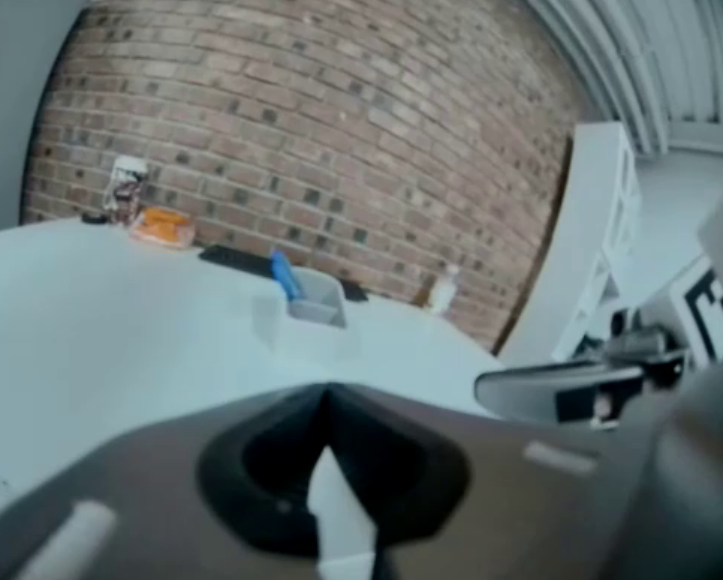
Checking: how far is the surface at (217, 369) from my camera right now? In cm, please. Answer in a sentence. The range from the camera to the surface at (217, 369) is 21.7 centimeters.
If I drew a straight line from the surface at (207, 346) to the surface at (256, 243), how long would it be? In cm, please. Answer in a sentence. distance from the surface at (207, 346) to the surface at (256, 243) is roughly 40.8 centimeters
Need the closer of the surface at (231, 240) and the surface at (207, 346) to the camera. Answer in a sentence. Measured from the camera, the closer of the surface at (231, 240) and the surface at (207, 346) is the surface at (207, 346).
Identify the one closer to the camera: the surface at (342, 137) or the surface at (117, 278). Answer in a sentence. The surface at (342, 137) and the surface at (117, 278) differ in depth, and the closer of them is the surface at (117, 278).
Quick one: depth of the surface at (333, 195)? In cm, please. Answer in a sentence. The surface at (333, 195) appears at a camera distance of 60.2 centimeters.
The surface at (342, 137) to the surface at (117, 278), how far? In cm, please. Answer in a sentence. As the crow flies, the surface at (342, 137) to the surface at (117, 278) is 62.2 centimeters.
